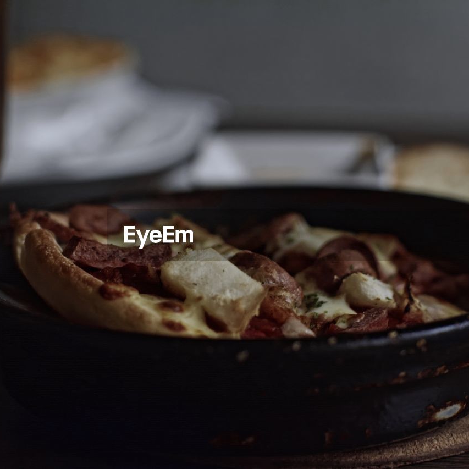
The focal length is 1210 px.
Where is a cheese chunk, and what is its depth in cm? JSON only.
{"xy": [214, 286], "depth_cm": 32.4}
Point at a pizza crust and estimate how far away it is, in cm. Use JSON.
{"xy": [100, 295], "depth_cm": 31.3}
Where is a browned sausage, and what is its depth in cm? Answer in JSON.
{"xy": [114, 255], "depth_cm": 34.5}
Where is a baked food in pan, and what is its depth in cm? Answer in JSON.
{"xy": [226, 275], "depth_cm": 32.6}
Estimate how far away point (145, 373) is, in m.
0.31
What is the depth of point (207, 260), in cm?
33.2
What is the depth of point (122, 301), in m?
0.31
